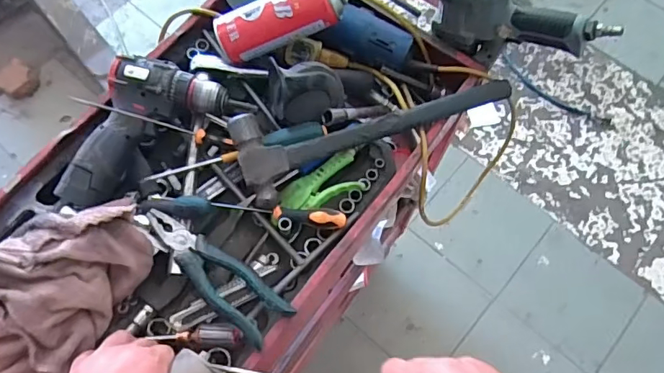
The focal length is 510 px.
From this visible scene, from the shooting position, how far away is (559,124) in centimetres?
156.2

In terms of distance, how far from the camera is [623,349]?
4.331 ft

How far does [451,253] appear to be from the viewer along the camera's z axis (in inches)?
55.85

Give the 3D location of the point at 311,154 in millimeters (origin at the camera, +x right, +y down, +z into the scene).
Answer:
(-25, -38, 616)

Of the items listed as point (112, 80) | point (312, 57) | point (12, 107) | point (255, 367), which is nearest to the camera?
point (255, 367)

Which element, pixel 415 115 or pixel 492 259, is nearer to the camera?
pixel 415 115

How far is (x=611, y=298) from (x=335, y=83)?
1110 mm

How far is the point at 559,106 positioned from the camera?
1.587 metres

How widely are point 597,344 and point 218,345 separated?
1137 millimetres

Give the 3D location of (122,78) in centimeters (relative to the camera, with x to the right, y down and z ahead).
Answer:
(-24.8, -12.9, 61.1)

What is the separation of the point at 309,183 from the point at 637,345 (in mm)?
1146

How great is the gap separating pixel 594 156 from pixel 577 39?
106.0cm

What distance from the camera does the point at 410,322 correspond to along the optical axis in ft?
4.465

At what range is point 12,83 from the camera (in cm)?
156.3

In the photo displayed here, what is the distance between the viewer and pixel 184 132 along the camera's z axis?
0.651m

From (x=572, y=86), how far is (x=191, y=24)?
1.320 meters

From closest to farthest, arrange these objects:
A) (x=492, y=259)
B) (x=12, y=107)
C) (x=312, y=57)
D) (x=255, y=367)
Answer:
(x=255, y=367), (x=312, y=57), (x=492, y=259), (x=12, y=107)

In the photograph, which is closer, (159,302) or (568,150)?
(159,302)

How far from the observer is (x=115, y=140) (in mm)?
598

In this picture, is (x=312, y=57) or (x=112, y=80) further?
(x=312, y=57)

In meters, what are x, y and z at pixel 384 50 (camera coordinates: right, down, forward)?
(0.071, -0.184, 0.698)

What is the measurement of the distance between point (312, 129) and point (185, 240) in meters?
0.204

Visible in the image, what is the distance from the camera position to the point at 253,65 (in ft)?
2.274
